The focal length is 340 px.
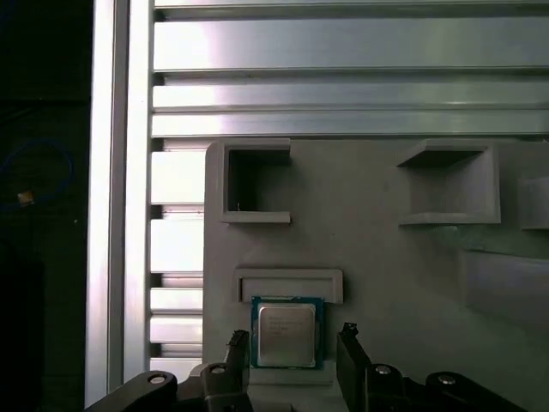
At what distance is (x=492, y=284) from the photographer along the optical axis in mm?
161

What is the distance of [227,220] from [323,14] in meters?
0.144

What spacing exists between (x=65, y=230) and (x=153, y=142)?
1053 millimetres

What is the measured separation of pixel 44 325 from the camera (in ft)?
3.458

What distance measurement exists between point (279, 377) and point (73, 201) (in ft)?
3.643

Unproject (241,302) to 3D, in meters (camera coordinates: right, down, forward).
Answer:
(-0.018, 0.051, 0.188)

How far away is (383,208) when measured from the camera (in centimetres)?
19.0

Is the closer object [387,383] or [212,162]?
[387,383]

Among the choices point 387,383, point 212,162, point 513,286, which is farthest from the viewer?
point 212,162

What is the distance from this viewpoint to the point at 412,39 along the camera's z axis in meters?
0.201

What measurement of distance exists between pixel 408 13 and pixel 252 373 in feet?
0.746

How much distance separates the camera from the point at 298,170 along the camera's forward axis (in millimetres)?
193

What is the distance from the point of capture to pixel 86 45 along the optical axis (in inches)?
43.47

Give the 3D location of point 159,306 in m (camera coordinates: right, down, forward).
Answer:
(-0.067, 0.056, 0.198)

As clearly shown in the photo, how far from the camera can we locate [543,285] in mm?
129

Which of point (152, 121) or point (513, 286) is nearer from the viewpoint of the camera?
point (513, 286)

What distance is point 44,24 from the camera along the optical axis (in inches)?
43.91

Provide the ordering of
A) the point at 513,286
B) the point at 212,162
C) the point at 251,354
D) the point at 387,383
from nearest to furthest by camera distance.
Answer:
the point at 387,383 < the point at 513,286 < the point at 251,354 < the point at 212,162

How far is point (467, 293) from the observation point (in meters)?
0.183

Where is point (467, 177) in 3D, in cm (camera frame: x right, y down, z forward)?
(9.6, -1.6, 16.6)

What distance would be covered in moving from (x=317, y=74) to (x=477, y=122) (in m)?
0.098

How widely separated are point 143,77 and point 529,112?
0.231m

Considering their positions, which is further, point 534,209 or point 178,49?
point 178,49
